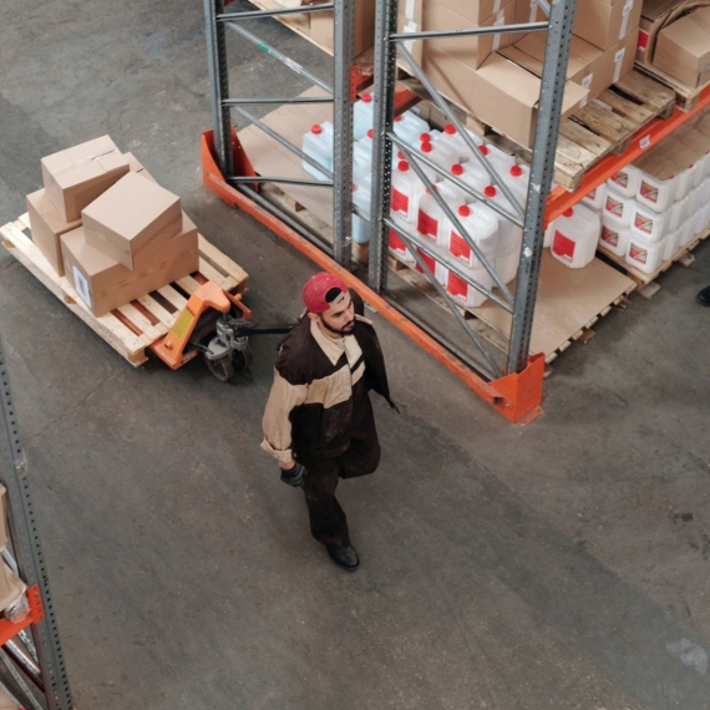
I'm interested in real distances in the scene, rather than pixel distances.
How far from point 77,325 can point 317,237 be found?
1.74 meters

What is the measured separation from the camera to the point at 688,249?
7.94 metres

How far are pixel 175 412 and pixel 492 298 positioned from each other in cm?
208

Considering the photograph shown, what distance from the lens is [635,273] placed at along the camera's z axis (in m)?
7.68

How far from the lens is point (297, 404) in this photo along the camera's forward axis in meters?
5.45

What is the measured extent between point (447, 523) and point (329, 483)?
936mm

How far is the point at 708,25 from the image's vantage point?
6.28 m

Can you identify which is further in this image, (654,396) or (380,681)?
(654,396)

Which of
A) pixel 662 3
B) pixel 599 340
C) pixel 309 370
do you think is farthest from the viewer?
pixel 599 340

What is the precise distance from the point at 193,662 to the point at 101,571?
79cm

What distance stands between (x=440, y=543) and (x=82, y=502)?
6.83 ft

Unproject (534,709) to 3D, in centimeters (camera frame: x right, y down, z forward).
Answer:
(91, 180, 581)

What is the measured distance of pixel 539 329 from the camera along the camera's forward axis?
7326 mm

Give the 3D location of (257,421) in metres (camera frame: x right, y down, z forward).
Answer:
(-0.60, 0.41, 7.08)

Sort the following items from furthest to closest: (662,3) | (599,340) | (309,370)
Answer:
1. (599,340)
2. (662,3)
3. (309,370)

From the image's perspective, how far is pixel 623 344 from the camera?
7.50 meters

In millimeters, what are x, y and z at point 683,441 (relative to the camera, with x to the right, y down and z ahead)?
(1996, 526, 6961)

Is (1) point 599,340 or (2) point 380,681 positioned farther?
(1) point 599,340

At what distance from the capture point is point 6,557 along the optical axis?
4.68 meters

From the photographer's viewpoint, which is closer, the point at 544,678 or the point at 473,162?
the point at 544,678

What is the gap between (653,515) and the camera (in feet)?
21.7

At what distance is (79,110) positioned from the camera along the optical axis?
9.13m

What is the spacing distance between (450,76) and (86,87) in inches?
167
